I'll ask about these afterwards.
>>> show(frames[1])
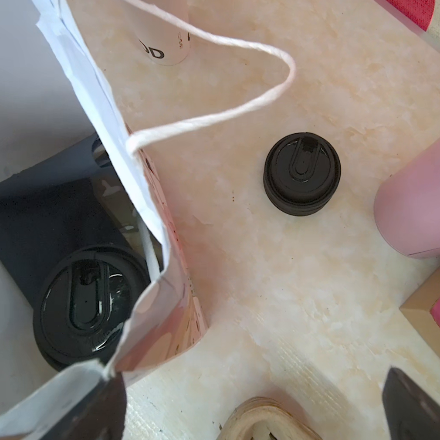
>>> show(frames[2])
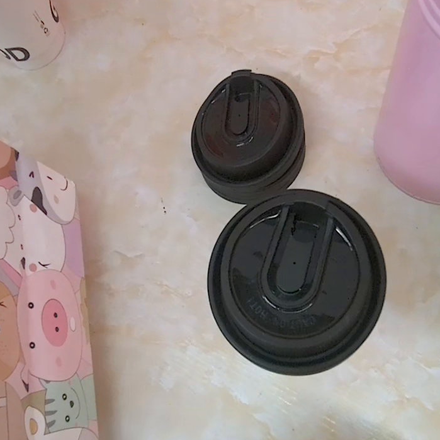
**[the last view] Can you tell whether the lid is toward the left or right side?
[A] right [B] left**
A

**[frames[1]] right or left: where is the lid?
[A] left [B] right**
B

